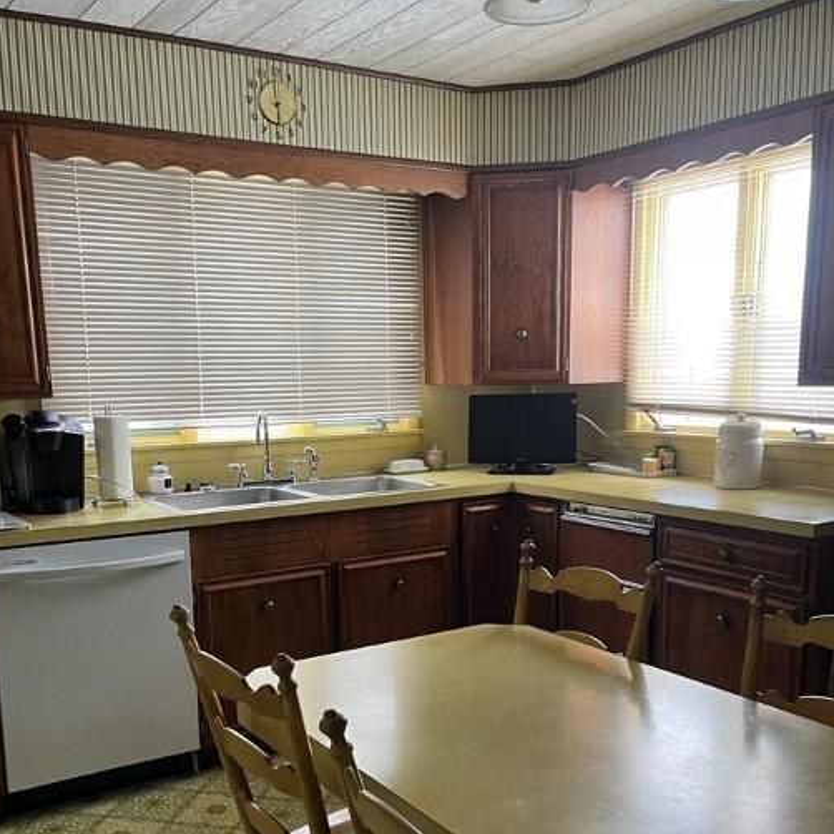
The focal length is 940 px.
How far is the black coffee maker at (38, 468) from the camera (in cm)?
317.8
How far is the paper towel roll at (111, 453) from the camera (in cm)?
340.4
